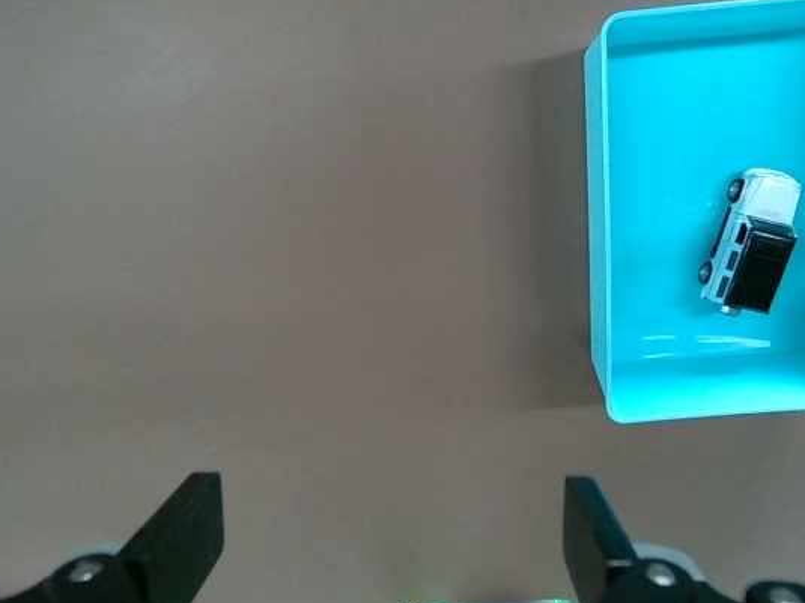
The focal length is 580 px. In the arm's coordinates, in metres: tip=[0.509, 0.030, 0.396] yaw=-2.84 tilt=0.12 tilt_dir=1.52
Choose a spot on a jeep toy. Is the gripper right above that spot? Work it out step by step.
Jeep toy: pixel (751, 260)
Where the gripper would land: (438, 245)
Gap right in the image ≈ 0.270 m
Gap up in the image ≈ -0.005 m
Image right, in the arm's axes = (cos(yaw), sin(yaw)) = (cos(-2.84), sin(-2.84)) = (-0.955, -0.297)
Image up, in the arm's axes = (-sin(yaw), cos(yaw)) = (0.297, -0.955)
Move = gap right × image right + gap up × image up = 0.270 × (-0.955, -0.297) + (-0.005) × (0.297, -0.955) = (-0.259, -0.075) m
New position = tip + move = (0.509, 0.030) + (-0.259, -0.075) = (0.250, -0.045) m
Length of the move = √((-0.259)² + (-0.075)²) = 0.270 m
Lined up (within 0.02 m)? 0.270 ≥ 0.02, so no
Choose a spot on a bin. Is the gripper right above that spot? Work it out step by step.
Bin: pixel (602, 215)
Where the gripper would land: (438, 245)
Gap right in the image ≈ 0.132 m
Gap up in the image ≈ 0.037 m
Image right, in the arm's axes = (cos(yaw), sin(yaw)) = (cos(-2.84), sin(-2.84)) = (-0.955, -0.297)
Image up, in the arm's axes = (-sin(yaw), cos(yaw)) = (0.297, -0.955)
Move = gap right × image right + gap up × image up = 0.132 × (-0.955, -0.297) + 0.037 × (0.297, -0.955) = (-0.115, -0.075) m
New position = tip + move = (0.509, 0.030) + (-0.115, -0.075) = (0.394, -0.045) m
Length of the move = √((-0.115)² + (-0.075)²) = 0.137 m
Lined up (within 0.02 m)? 0.137 ≥ 0.02, so no
